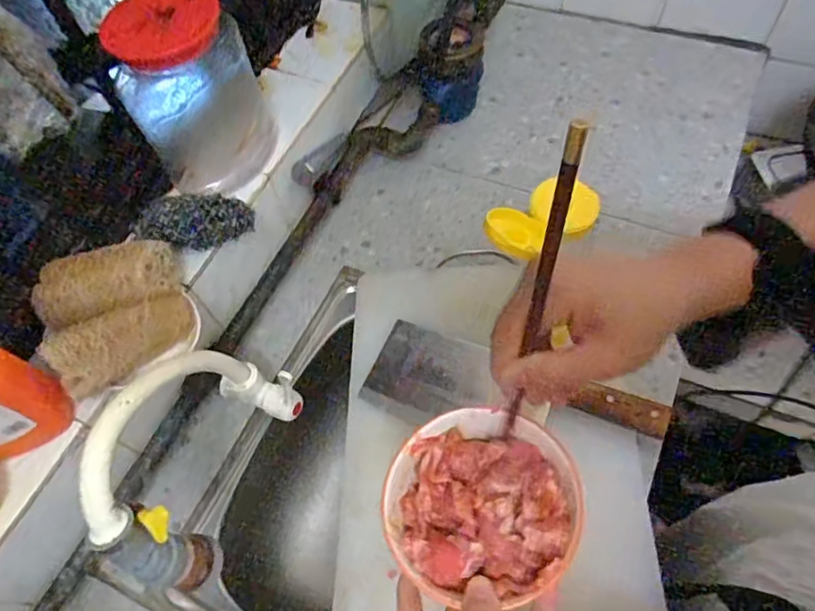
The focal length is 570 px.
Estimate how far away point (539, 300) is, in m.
0.286
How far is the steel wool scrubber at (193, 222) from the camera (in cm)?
54.8
